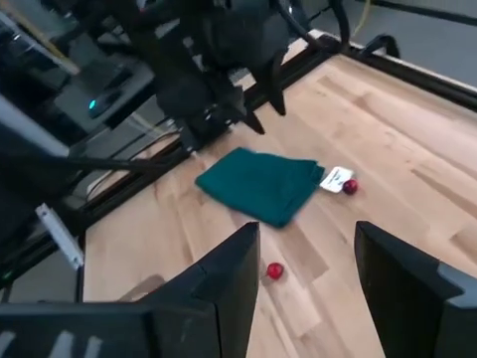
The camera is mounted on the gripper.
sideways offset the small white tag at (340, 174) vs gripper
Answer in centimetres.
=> 8.3 centimetres to the right
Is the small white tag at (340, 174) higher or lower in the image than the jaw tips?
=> higher
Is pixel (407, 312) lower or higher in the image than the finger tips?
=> lower
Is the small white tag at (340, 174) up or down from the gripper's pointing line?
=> down
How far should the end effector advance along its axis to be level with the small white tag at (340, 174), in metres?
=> 0.397 metres
